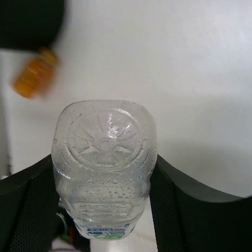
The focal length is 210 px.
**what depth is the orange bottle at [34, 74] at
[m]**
0.458 metres.

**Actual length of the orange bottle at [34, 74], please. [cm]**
12.3 centimetres.

